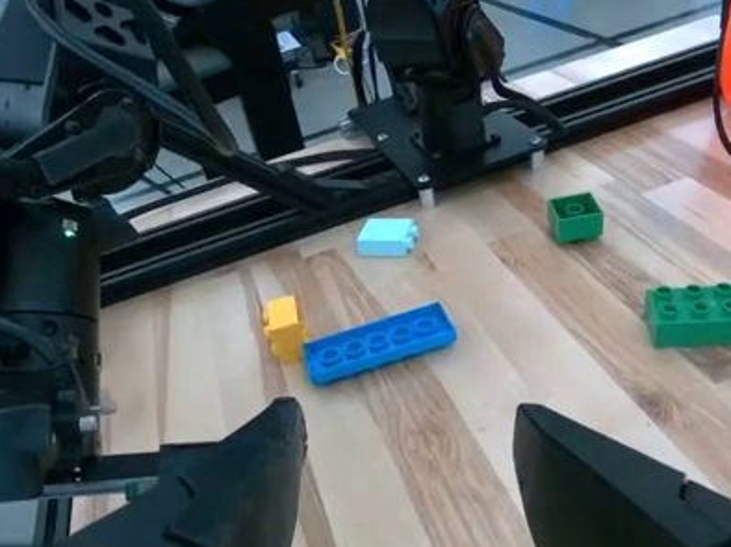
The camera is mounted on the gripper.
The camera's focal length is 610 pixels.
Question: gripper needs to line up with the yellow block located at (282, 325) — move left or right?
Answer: left

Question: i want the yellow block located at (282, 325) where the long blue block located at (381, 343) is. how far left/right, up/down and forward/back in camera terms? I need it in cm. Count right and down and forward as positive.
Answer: (6.4, 1.2, -0.7)

